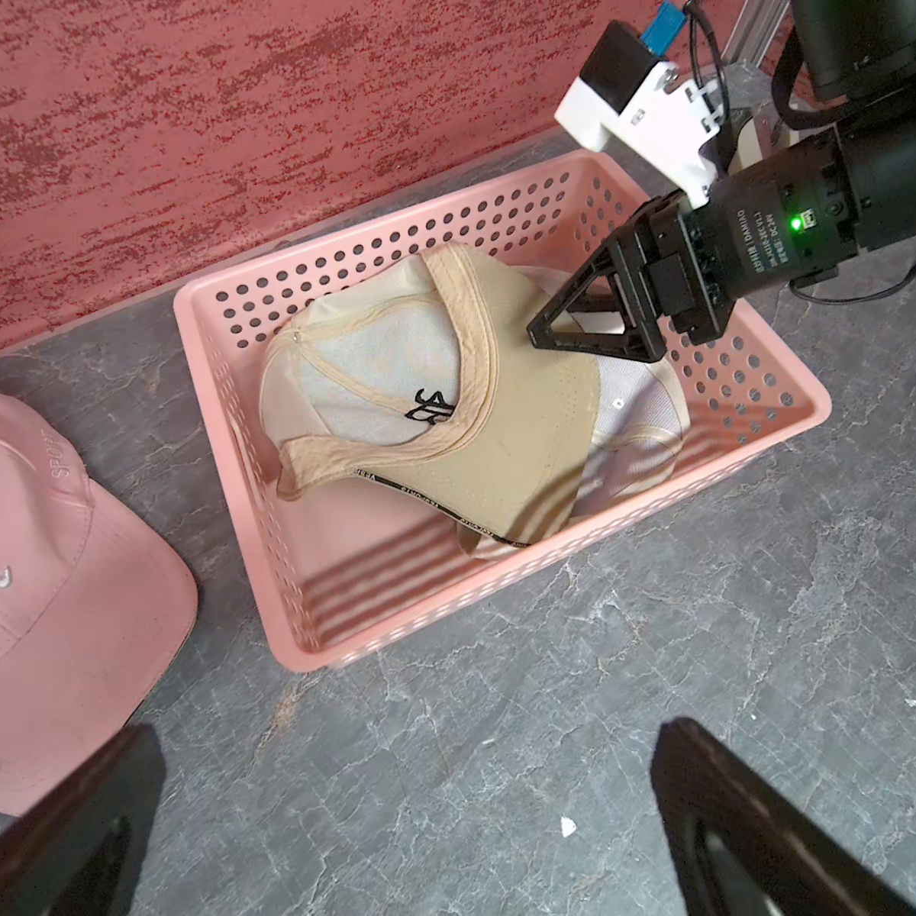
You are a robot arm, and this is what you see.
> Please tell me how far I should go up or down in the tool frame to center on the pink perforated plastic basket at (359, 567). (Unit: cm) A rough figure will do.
Down 13cm
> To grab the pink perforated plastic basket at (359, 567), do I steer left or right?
Left
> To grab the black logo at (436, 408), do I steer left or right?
Right
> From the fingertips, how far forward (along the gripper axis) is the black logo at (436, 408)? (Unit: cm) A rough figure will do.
Roughly 29cm
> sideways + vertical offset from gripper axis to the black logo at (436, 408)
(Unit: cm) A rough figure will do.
Right 2cm, down 5cm
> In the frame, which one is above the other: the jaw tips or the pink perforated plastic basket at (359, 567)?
The pink perforated plastic basket at (359, 567)
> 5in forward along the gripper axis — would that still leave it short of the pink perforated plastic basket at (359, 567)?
Yes
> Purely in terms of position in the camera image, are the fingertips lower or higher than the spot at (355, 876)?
Higher
